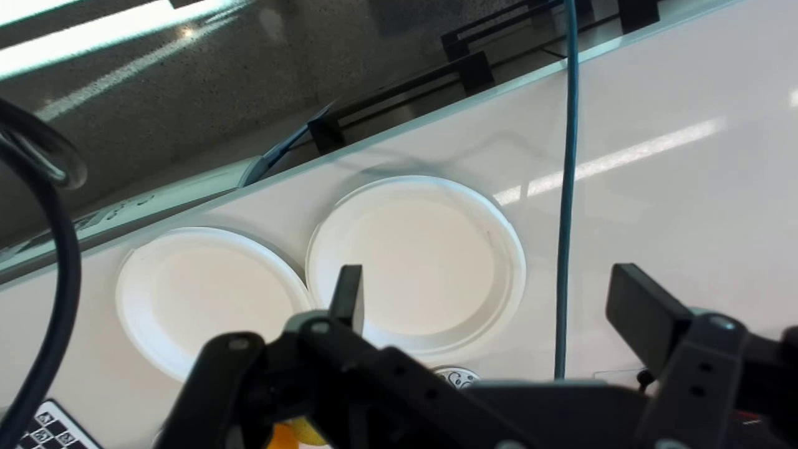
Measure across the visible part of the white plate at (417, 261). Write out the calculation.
True span ≈ 22.4 cm
Edge pixels: (332, 209), (510, 321)
Apparent span = √((510 - 332)² + (321 - 209)²) = 210 px
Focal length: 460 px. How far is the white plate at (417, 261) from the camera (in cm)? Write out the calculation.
Depth = focal length · true span / apparent span = 460 · 22.4 / 210 = 49.1 cm
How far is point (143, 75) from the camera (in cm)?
151.4
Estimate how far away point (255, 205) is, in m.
0.469
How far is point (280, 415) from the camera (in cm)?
11.4
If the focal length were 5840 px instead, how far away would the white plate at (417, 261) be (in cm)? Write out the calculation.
Depth = focal length · true span / apparent span = 5840 · 22.4 / 210 = 622.9 cm
